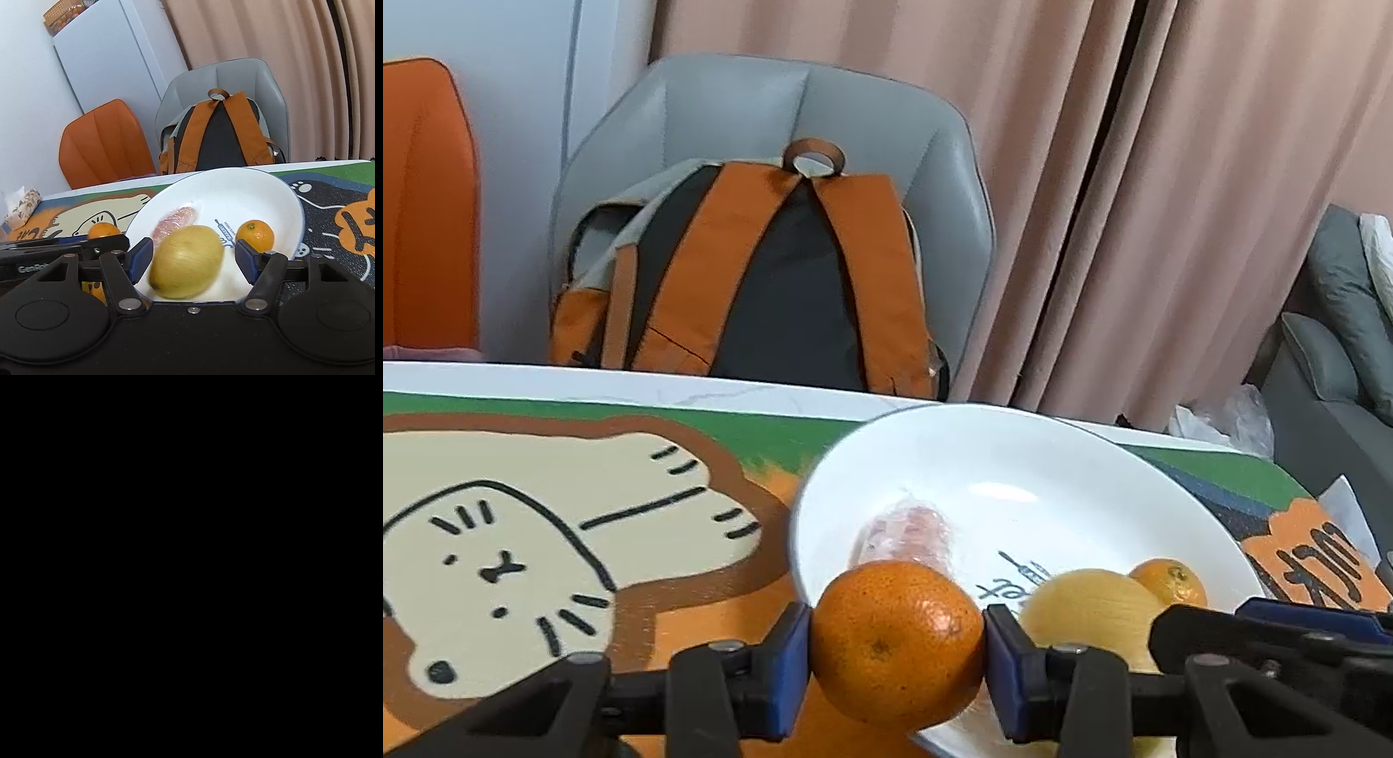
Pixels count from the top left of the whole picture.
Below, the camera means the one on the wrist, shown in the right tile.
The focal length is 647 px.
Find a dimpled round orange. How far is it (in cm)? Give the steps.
Pixel: (896, 640)
Opposite edges: (894, 732), (901, 560)
Size in pixels = sqrt((901 - 894)**2 + (732 - 560)**2) = 172 px
True size ~ 3.7 cm
Depth = focal length * true size / size in pixels = 647 * 3.7 / 172 = 13.9 cm
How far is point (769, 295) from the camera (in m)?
0.540
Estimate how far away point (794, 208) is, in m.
0.576
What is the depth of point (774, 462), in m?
0.307
